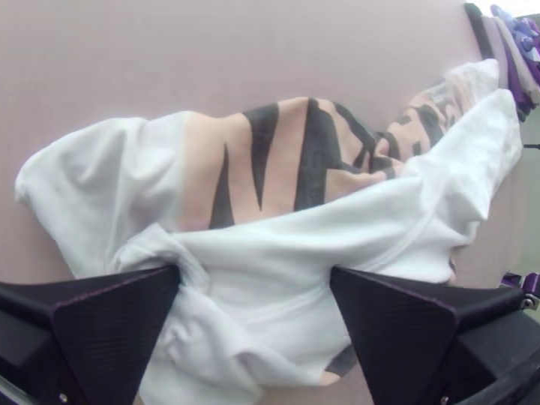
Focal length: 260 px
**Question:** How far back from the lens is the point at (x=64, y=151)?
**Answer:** 7.7 centimeters

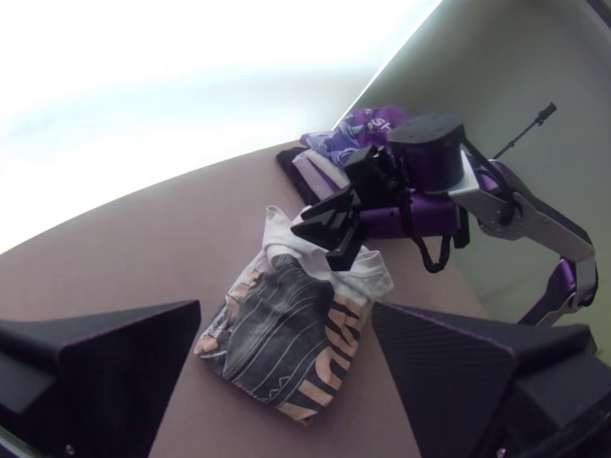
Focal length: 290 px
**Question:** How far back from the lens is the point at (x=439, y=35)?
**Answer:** 110.6 centimeters

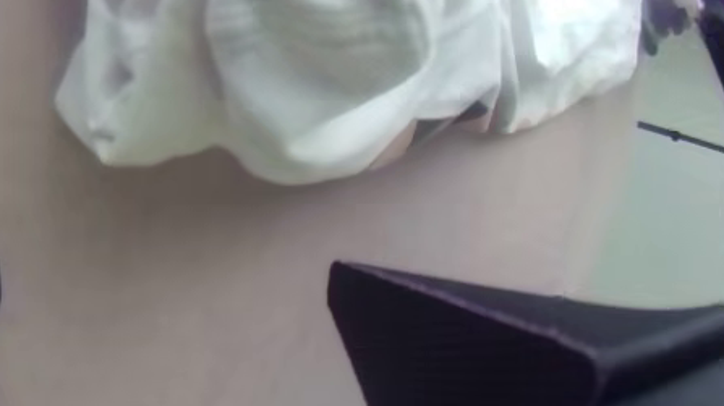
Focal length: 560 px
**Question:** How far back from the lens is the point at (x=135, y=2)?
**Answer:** 13.3 centimeters

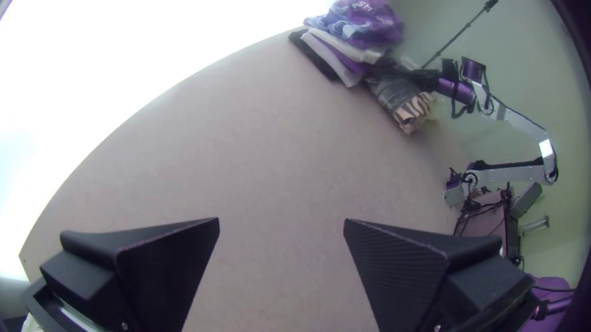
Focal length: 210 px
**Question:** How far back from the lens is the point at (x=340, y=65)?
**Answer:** 45.2 centimeters

